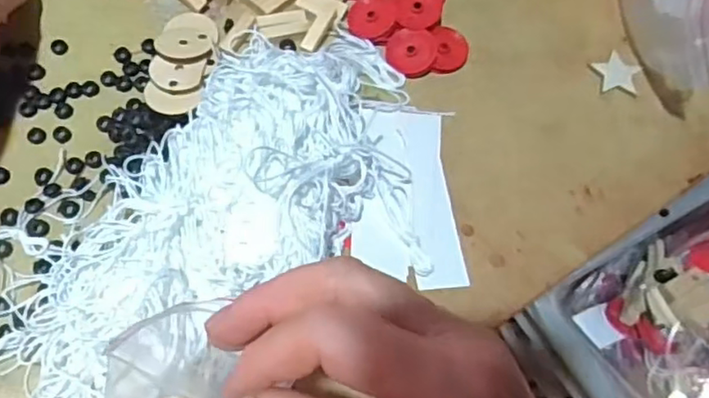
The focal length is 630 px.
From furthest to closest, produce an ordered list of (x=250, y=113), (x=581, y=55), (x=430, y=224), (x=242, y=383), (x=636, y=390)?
(x=636, y=390) → (x=581, y=55) → (x=430, y=224) → (x=250, y=113) → (x=242, y=383)

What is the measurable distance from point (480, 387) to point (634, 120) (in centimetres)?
26.4

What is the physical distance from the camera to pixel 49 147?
0.333 metres

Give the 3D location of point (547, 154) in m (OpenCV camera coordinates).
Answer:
(0.104, -0.026, 0.382)

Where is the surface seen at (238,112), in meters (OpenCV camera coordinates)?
(-0.061, -0.045, 0.315)

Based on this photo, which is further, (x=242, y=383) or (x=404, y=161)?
(x=404, y=161)

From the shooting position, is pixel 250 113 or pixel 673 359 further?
pixel 673 359

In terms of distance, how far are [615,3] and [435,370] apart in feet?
1.056

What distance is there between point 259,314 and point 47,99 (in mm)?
226

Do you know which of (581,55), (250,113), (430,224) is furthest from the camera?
(581,55)

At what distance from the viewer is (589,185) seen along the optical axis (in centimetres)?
37.2

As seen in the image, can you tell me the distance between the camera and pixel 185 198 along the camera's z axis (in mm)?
309

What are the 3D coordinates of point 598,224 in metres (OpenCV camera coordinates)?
(0.124, 0.013, 0.363)

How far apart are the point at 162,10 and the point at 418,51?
0.526 feet

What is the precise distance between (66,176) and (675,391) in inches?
16.58

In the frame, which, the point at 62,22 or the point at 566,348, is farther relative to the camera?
the point at 566,348

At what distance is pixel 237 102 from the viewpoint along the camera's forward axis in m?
0.318

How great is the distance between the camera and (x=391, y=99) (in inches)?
14.92

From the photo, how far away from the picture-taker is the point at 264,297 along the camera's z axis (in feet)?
0.682

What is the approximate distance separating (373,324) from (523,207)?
19.8 centimetres

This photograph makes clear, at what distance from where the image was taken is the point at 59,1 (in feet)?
1.213

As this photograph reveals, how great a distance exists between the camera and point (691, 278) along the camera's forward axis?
1.551 feet

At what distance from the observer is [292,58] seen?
0.353 m
